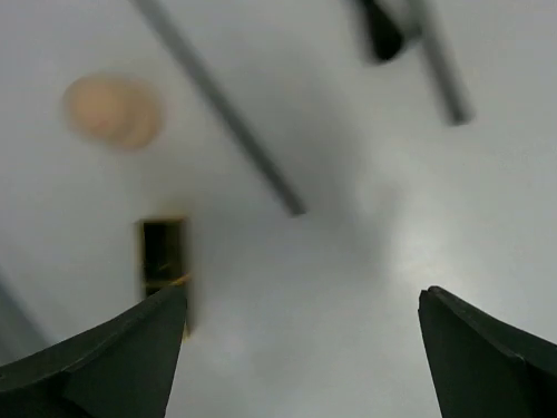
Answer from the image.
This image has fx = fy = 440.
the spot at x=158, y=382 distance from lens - 12.1 centimeters
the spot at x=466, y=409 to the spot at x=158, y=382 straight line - 8.2 centimeters
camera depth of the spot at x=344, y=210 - 26.3 centimeters
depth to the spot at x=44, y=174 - 28.3 centimeters
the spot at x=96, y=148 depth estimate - 27.8 centimeters
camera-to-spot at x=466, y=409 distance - 10.2 centimeters
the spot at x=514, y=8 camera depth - 24.6 centimeters
